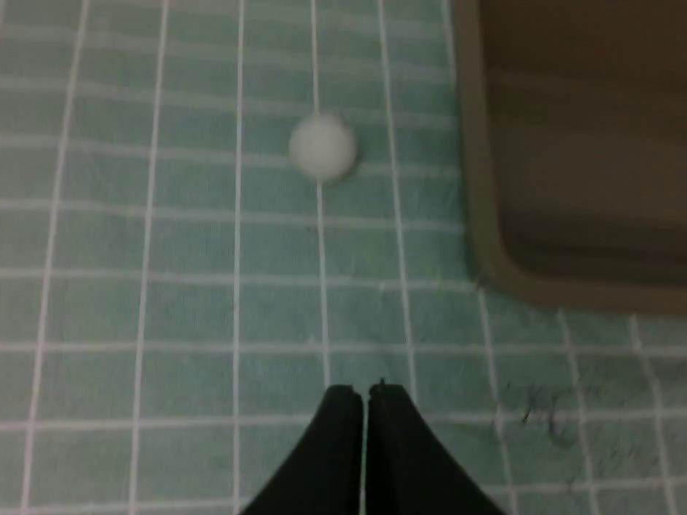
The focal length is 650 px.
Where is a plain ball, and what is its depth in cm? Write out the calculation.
Position in the image: (322, 144)
Edge pixels: (323, 113), (323, 181)
Span in pixels = 181 − 113 = 68 px
Real span ≈ 3.9 cm
Distance = focal length × real span / span in pixels = 650 × 3.9 / 68 = 37.3 cm
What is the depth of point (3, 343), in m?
0.322
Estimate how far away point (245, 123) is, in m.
0.396
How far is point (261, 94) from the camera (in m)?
0.406
